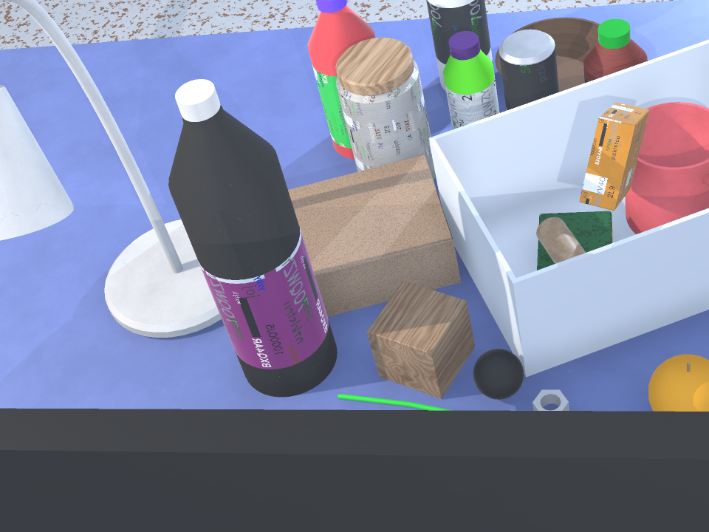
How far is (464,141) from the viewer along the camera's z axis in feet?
3.602

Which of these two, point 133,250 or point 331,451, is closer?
point 331,451

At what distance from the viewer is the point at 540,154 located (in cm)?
113.7

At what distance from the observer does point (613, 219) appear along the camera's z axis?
3.732 ft

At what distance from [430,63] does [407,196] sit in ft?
0.942

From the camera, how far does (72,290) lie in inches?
47.85

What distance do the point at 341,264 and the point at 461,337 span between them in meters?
0.132

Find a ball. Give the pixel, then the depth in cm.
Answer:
(498,374), 99.2 cm

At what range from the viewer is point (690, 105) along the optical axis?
42.64 inches

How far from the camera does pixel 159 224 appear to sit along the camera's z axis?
1.130m

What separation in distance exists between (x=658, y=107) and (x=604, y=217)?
11.1 centimetres

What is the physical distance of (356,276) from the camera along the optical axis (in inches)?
43.03

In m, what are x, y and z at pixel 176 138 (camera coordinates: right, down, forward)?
(-0.201, -0.144, 1.356)

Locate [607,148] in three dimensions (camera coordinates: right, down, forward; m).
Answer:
(0.206, -0.096, 0.976)

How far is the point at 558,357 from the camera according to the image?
1027 millimetres

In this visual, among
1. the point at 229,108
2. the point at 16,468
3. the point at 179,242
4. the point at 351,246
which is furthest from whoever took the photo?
the point at 229,108

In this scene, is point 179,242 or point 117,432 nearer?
point 117,432

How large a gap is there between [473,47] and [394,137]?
123 millimetres
